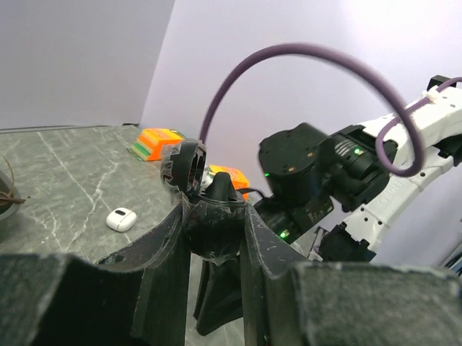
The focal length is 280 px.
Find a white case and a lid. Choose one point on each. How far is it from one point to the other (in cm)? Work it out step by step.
White case: pixel (121, 218), depth ~ 50.3 cm
Lid: pixel (185, 166), depth ~ 10.4 cm
Gap across the image ~ 19.5 cm
Depth gap = 50.3 - 10.4 = 39.9 cm
Total distance = sqrt(gap across the image**2 + depth gap**2) = sqrt(19.5**2 + 39.9**2) = 44.4 cm
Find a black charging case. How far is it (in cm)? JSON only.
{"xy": [214, 226], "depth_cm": 11.1}
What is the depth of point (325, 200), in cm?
30.7
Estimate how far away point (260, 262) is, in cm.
7.5
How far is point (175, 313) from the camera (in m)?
0.097
